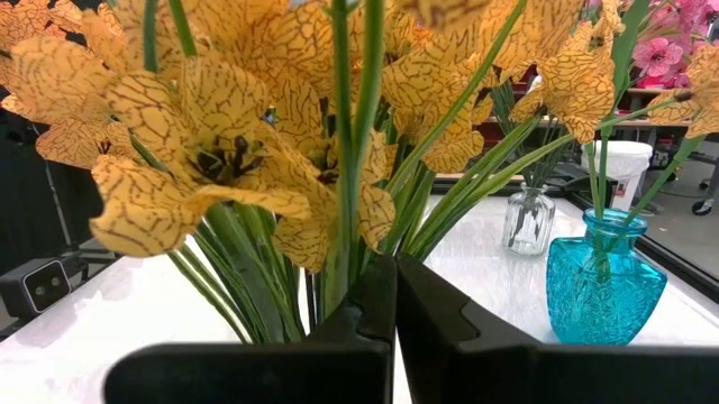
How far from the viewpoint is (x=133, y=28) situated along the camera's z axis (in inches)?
3.42

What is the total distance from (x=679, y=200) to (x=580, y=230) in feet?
12.153

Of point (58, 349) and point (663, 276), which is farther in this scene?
point (58, 349)

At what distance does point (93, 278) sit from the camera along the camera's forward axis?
427 millimetres

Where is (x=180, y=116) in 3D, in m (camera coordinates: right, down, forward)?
(-0.041, -0.020, 0.081)

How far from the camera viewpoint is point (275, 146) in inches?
3.46

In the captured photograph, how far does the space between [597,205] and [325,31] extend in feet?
0.988

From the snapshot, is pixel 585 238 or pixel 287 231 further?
pixel 585 238

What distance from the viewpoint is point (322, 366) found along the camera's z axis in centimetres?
3.5

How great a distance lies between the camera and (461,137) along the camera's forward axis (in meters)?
0.116

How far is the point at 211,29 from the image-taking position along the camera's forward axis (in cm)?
8.6

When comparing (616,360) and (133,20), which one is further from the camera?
(133,20)

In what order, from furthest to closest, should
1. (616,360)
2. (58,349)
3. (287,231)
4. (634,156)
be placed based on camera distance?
(634,156), (58,349), (287,231), (616,360)

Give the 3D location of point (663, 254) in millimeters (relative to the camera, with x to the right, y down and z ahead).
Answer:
(403, 67, 480)

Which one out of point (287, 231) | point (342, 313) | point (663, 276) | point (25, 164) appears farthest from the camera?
point (25, 164)

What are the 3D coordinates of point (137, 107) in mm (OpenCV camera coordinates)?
(-48, -21, 77)

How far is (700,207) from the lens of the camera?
3000 mm

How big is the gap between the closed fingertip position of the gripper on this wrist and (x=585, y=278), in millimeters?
269

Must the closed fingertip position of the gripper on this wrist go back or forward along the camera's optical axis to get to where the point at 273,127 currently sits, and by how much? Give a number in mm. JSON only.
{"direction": "back", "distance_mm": 18}

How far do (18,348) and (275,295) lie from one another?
35.0 cm

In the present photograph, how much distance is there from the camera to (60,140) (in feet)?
0.363

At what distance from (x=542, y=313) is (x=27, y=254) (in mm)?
2653

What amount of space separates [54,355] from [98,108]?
325 millimetres

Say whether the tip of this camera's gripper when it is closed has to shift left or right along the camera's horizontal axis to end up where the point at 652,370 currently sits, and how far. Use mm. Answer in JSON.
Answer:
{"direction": "right", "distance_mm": 18}

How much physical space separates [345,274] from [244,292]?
0.043 metres

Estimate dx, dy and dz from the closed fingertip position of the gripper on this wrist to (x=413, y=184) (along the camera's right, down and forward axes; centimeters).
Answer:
(0.7, -2.5, 1.2)

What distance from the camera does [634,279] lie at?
288mm
